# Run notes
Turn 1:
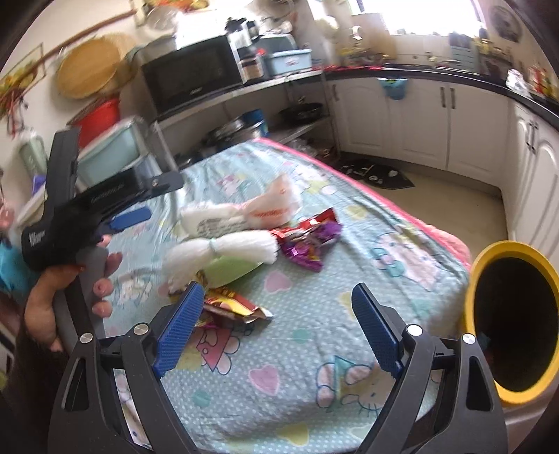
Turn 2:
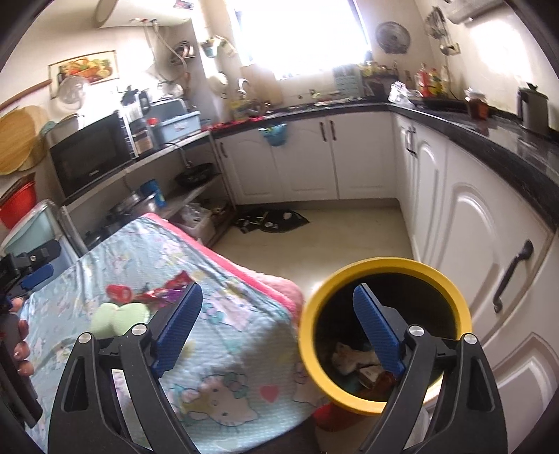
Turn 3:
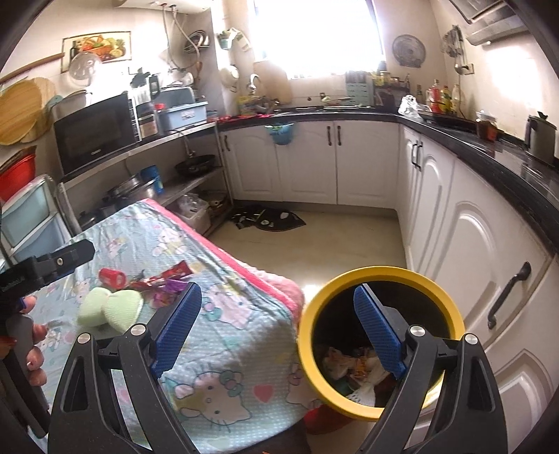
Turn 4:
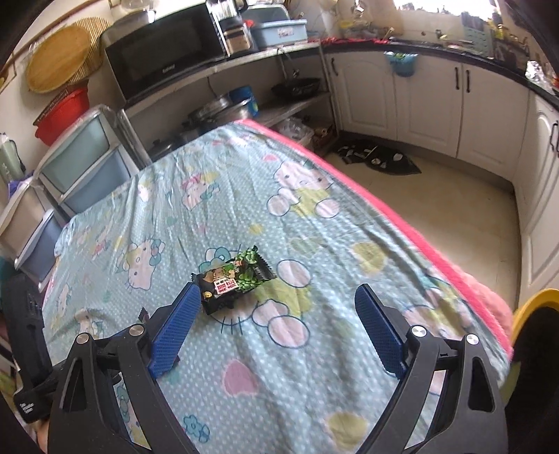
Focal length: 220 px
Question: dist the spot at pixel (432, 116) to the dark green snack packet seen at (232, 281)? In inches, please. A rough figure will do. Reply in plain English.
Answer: Straight-line distance, the spot at pixel (432, 116) to the dark green snack packet seen at (232, 281): 51 inches.

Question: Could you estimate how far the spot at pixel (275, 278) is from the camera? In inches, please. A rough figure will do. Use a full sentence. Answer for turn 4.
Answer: Seen from the camera, the spot at pixel (275, 278) lies at a depth of 8 inches.

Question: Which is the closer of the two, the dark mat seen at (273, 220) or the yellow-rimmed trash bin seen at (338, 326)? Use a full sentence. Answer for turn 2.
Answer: Comparing the dark mat seen at (273, 220) with the yellow-rimmed trash bin seen at (338, 326), the nearer to the camera is the yellow-rimmed trash bin.

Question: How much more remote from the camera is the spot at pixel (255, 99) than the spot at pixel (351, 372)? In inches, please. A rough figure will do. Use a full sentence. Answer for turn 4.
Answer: The depth of the spot at pixel (255, 99) minus the depth of the spot at pixel (351, 372) comes out to 44 inches.

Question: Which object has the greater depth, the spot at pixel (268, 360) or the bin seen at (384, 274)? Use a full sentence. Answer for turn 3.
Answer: Given the spot at pixel (268, 360) and the bin seen at (384, 274), the farther one from the lens is the bin seen at (384, 274).

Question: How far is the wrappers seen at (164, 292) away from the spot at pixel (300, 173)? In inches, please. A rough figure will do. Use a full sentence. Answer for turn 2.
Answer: From the wrappers seen at (164, 292) to the spot at pixel (300, 173) it is 50 inches.

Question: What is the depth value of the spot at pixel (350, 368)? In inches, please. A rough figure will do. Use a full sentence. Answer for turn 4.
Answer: In camera coordinates, the spot at pixel (350, 368) has a depth of 5 inches.

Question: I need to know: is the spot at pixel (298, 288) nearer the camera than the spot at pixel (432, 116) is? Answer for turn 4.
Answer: Yes

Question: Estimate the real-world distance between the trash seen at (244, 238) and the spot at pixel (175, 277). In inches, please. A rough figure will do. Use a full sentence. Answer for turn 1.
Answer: Going straight from the trash seen at (244, 238) to the spot at pixel (175, 277) covers 4 inches.

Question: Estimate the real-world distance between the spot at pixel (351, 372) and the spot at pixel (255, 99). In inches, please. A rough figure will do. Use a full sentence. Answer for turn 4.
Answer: Measured point to point, the spot at pixel (351, 372) and the spot at pixel (255, 99) are 58 inches apart.

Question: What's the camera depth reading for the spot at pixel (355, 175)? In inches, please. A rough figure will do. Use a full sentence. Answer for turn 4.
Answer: In camera coordinates, the spot at pixel (355, 175) has a depth of 46 inches.

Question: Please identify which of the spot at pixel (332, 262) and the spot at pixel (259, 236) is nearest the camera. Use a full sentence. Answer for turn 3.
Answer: The nearer to the camera, of the spot at pixel (332, 262) and the spot at pixel (259, 236), is the spot at pixel (332, 262).

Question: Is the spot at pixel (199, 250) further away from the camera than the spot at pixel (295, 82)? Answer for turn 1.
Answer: No

